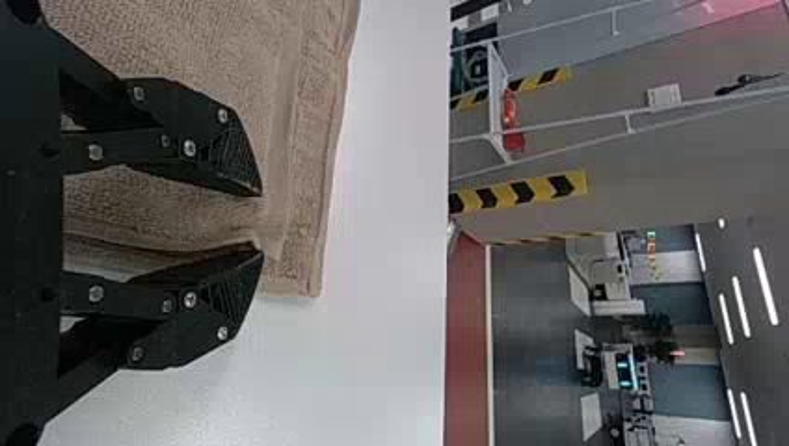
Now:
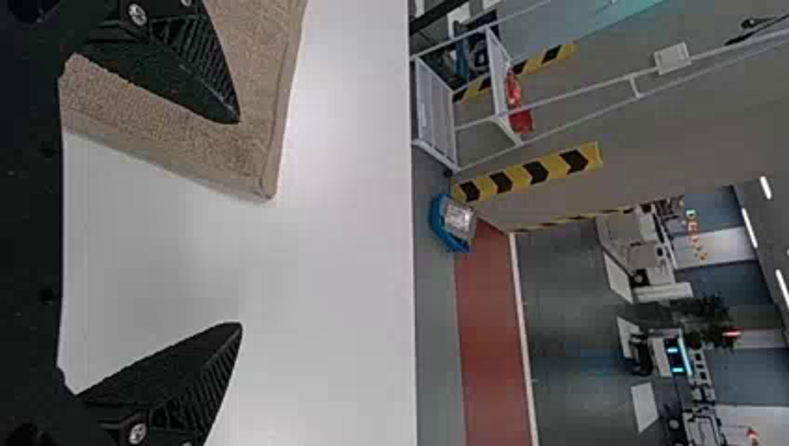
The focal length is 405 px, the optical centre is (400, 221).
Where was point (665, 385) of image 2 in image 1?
[610, 395]
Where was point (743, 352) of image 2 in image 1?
[682, 367]
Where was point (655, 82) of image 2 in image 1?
[648, 120]
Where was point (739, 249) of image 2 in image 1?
[689, 271]
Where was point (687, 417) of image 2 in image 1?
[627, 426]
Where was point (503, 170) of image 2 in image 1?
[489, 186]
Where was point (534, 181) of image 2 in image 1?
[519, 201]
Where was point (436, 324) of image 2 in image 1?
hidden
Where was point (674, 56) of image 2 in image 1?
[667, 96]
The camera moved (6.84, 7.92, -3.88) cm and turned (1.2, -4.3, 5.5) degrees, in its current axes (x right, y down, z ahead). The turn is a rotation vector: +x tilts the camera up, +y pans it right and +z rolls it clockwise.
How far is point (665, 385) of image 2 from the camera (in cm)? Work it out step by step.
In image 1: (610, 395)
Lens distortion: small
Without the rotation = (610, 395) rotated by (-1.2, 4.3, -5.5) degrees = (670, 390)
Disparity in x = 670 − 665 = 5 px, too small to triangulate
Depth ≈ 788.1 cm
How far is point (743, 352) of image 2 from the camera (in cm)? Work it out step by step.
In image 1: (682, 367)
Lens distortion: small
Without the rotation = (682, 367) rotated by (-1.2, 4.3, -5.5) degrees = (746, 355)
Disparity in x = 746 − 743 = 3 px, too small to triangulate
Depth ≈ 1011.7 cm
